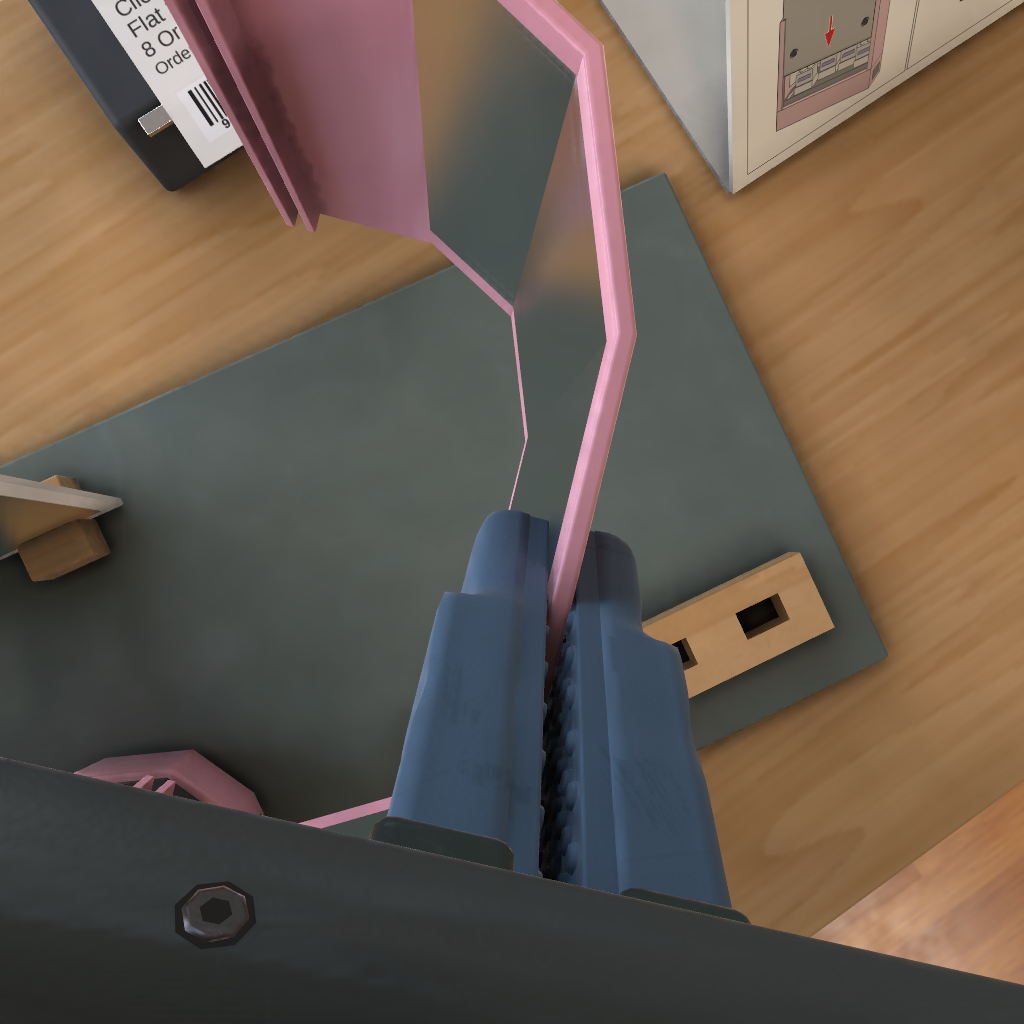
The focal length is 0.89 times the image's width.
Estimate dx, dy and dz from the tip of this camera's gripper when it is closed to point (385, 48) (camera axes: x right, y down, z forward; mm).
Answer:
(-29, -97, 19)

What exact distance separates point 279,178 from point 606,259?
0.158m

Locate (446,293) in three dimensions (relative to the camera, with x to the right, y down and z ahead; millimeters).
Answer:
(-32, -108, 453)

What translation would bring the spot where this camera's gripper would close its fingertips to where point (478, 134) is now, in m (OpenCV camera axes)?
(-0.012, -0.084, 0.028)

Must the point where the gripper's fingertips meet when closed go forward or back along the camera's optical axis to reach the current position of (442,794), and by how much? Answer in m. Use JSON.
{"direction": "back", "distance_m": 0.066}

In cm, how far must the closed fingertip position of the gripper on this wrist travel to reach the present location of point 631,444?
31.3

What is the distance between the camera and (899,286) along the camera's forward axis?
1.577 ft

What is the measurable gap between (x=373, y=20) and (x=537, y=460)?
0.094 meters

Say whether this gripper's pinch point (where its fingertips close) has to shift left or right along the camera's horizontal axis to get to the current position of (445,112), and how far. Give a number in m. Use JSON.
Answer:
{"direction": "left", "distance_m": 0.019}

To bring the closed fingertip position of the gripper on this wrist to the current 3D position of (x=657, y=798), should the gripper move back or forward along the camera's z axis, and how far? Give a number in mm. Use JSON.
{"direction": "back", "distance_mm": 59}

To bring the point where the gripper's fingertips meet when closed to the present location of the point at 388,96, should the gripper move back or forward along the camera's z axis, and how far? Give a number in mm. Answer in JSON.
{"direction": "forward", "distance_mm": 39}

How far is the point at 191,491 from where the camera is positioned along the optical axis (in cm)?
44.3

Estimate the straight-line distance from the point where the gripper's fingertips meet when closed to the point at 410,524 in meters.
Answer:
0.302

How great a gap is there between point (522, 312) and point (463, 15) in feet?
0.349

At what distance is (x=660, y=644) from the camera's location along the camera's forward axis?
121 mm

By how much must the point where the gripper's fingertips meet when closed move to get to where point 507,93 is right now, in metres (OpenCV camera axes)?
(-0.006, -0.081, 0.003)

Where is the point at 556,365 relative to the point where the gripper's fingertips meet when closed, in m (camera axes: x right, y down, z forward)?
(0.004, -0.040, 0.038)

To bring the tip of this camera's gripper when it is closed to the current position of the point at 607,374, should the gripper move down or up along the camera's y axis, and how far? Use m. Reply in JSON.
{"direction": "up", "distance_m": 0.029}

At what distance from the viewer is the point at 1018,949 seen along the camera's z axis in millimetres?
1362

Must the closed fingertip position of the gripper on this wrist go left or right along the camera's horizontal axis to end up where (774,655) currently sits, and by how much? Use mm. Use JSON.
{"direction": "right", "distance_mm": 121}
